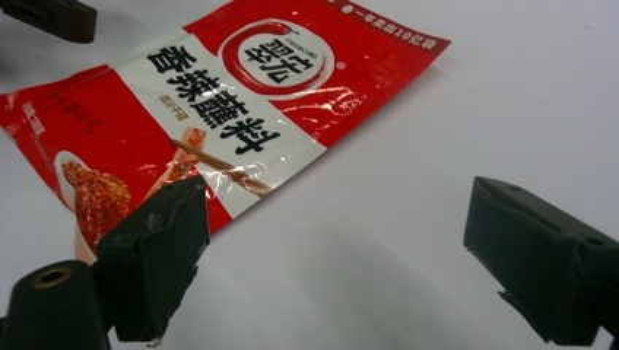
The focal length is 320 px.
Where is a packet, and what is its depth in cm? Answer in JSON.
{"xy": [227, 105], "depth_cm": 18.0}
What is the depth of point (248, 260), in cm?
13.8
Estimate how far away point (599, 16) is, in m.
0.222
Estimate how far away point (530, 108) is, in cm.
17.9
